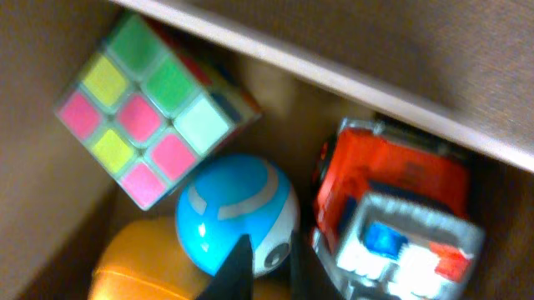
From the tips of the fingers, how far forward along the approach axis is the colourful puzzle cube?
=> around 4.1 cm
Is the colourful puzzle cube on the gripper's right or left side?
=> left
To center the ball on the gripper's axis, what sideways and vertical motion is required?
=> left by 1.2 cm, up by 0.0 cm
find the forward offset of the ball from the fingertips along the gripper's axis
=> around 3.0 cm
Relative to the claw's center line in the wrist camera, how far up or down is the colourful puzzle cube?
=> up by 3.9 cm
